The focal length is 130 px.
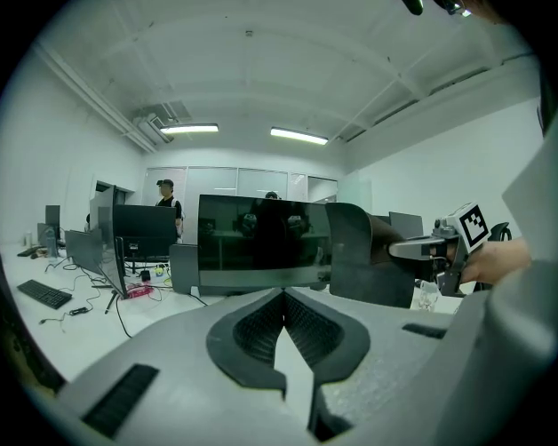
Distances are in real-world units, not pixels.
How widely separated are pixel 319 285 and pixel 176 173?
359.3 centimetres

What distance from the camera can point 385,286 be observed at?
0.658 ft

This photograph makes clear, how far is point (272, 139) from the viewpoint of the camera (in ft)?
10.03

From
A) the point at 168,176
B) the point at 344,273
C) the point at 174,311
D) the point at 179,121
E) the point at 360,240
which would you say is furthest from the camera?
the point at 168,176

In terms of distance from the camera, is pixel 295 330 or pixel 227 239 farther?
pixel 227 239

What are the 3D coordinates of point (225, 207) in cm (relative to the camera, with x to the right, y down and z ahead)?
(-19.6, -5.7, 46.9)

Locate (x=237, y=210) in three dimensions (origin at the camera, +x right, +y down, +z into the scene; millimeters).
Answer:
(-152, -47, 480)

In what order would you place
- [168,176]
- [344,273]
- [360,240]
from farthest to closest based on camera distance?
[168,176]
[344,273]
[360,240]

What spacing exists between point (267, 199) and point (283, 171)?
287.4 cm

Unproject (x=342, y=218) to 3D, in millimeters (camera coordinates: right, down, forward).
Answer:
(128, -10, 256)

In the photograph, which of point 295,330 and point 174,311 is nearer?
point 295,330

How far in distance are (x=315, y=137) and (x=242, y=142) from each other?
68.34 inches

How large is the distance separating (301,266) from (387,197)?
2811 millimetres

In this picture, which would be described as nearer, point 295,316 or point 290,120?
point 295,316

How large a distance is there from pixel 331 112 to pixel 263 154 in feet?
5.98

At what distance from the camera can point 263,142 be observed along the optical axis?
301.5 centimetres

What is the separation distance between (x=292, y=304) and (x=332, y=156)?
4128mm

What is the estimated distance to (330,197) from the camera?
11.421 feet

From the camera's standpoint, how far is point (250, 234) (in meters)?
0.49

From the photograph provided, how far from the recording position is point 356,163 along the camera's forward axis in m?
3.17

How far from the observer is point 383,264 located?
0.20 meters

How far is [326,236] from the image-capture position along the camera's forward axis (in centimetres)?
57.0

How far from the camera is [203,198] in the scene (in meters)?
0.45
